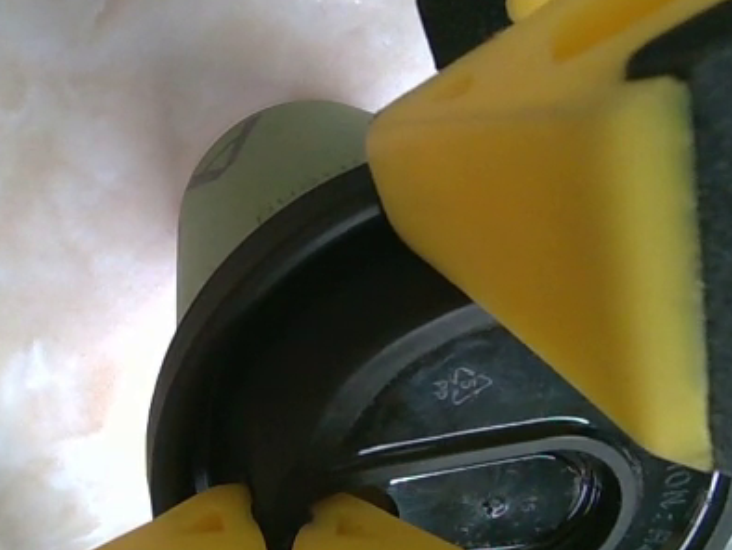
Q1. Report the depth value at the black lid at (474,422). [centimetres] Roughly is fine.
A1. 9 centimetres

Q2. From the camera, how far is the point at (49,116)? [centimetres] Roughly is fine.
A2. 17 centimetres

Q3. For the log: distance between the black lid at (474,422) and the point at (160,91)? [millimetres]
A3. 124 millimetres

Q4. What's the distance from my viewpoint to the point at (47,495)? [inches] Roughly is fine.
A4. 8 inches

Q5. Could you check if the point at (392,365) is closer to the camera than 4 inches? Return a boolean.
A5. true

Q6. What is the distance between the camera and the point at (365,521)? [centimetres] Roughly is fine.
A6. 8 centimetres

